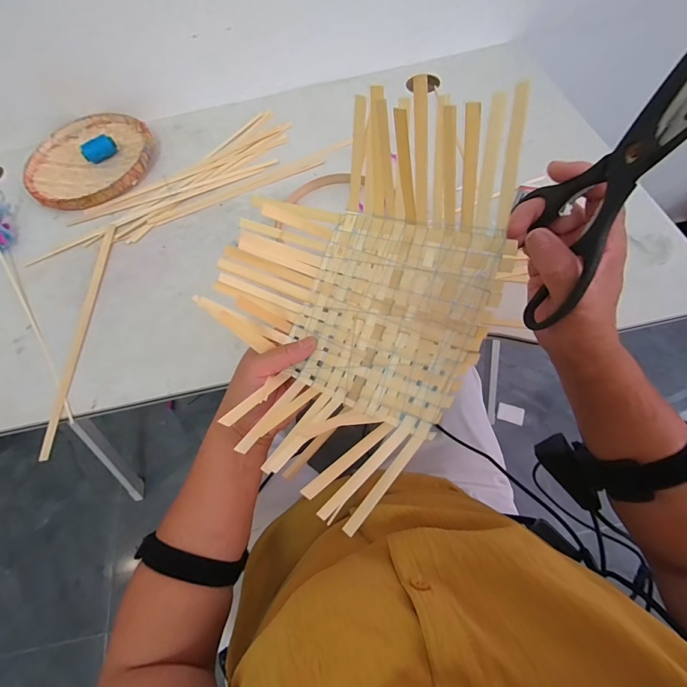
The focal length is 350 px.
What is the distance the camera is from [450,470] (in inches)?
20.84

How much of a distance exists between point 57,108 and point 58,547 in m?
1.12

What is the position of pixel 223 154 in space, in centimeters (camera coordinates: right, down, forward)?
(-20.1, -31.8, 59.4)

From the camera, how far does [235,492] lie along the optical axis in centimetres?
32.0

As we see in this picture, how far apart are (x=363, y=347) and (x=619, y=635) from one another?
23.7cm

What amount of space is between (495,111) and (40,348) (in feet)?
1.84

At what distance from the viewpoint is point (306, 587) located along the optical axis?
247 mm

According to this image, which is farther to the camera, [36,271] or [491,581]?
[36,271]

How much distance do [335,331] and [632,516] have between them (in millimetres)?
305

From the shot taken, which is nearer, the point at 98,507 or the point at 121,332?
the point at 121,332

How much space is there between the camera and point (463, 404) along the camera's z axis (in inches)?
23.62

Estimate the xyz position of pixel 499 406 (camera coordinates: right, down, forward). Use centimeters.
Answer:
(47.8, 19.2, 107.9)

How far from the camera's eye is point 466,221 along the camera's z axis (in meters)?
0.28

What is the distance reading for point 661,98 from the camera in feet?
0.61

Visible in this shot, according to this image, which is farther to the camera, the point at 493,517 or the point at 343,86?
the point at 343,86

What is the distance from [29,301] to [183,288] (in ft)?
0.73

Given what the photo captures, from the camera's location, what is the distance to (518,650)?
196 mm

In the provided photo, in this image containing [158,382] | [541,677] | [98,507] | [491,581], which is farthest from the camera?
[98,507]

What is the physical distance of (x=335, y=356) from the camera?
1.068 feet

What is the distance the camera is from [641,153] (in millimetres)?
196

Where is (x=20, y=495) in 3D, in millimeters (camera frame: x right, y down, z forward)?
(-994, 468, 1086)

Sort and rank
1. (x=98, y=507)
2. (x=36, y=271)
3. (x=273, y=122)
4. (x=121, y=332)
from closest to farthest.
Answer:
(x=121, y=332), (x=36, y=271), (x=273, y=122), (x=98, y=507)

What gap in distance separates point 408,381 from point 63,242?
57.4cm
